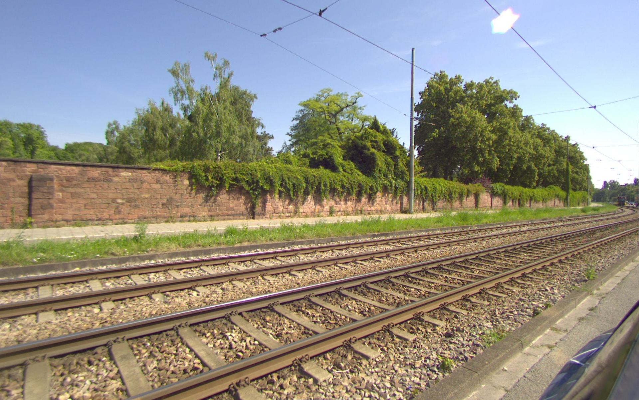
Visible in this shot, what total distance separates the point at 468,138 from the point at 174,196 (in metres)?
31.9

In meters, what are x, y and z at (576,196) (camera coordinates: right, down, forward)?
(52.07, 0.14, 65.85)

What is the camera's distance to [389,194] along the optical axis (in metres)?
23.0

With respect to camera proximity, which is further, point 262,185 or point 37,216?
point 262,185

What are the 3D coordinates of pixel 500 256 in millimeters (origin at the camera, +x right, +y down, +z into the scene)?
(4992, 1571, 8908)

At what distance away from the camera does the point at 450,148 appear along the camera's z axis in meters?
37.4

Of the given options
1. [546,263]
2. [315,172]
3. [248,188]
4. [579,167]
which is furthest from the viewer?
[579,167]

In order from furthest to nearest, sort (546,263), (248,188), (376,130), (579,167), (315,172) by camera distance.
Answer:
(579,167), (376,130), (315,172), (248,188), (546,263)

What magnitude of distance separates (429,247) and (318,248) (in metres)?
3.49

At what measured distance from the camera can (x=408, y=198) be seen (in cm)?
2342

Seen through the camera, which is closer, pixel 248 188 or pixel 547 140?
pixel 248 188

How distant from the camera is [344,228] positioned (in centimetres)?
1181

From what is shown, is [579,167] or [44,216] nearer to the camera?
[44,216]

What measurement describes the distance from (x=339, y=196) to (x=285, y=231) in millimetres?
9491

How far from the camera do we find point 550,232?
15.2 metres

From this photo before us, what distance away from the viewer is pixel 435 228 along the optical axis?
1455 centimetres

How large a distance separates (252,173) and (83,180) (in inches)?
250

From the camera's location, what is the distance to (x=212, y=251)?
8.08 metres

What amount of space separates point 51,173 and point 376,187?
55.0 feet

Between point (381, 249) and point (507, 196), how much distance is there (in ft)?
117

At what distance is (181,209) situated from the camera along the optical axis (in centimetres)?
1339

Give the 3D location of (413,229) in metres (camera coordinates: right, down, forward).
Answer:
(4.01, 1.33, 13.52)

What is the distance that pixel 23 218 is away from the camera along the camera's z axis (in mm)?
10248
